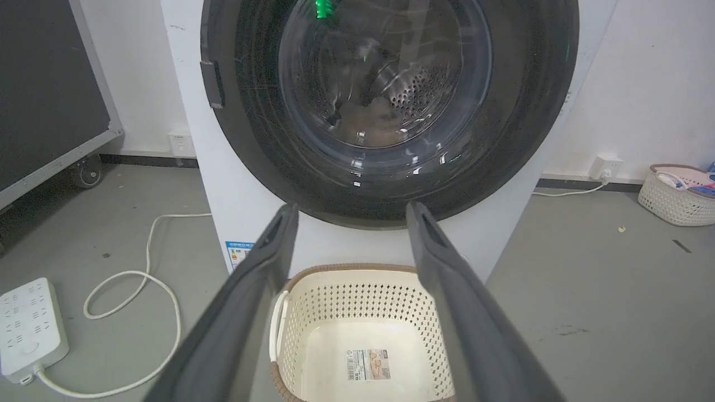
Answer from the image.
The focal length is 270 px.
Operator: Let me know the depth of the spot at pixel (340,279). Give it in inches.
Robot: ~21.4 inches.
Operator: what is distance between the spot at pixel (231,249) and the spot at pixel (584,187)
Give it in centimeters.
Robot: ~136.4 centimeters.
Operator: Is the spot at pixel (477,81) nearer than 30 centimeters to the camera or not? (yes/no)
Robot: No.
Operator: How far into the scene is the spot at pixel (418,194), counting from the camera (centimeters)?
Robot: ~46.0 centimeters.
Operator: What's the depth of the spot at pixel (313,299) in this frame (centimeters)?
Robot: ~55.1 centimeters.
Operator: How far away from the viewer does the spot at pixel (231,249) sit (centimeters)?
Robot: ~59.6 centimeters.
